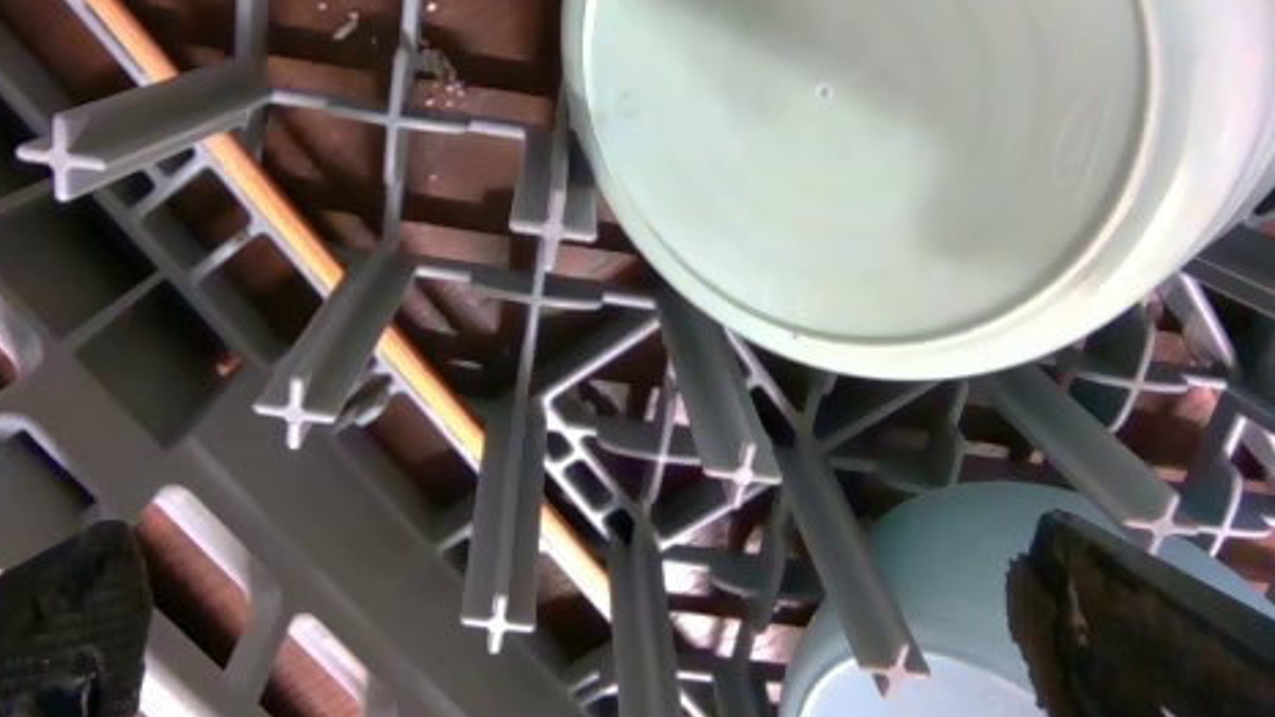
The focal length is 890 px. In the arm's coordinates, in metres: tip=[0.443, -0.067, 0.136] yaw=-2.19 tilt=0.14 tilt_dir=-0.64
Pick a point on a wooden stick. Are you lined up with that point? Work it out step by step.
Wooden stick: pixel (564, 548)
Where the gripper would land: (567, 262)
Error right in the picture ≈ -0.001 m
Error up in the picture ≈ -0.080 m
Picture right, in the arm's axes = (cos(yaw), sin(yaw)) = (cos(-2.19), sin(-2.19)) = (-0.580, -0.814)
Picture up, in the arm's axes = (-sin(yaw), cos(yaw)) = (0.814, -0.580)
Move = error right × picture right + error up × picture up = -0.001 × (-0.580, -0.814) + (-0.080) × (0.814, -0.580) = (-0.065, 0.047) m
Target = tip + move = (0.443, -0.067) + (-0.065, 0.047) = (0.378, -0.020) m
Length of the move = √((-0.065)² + 0.047²) = 0.080 m
Lined up (within 0.02 m)? 0.080 ≥ 0.02, so no
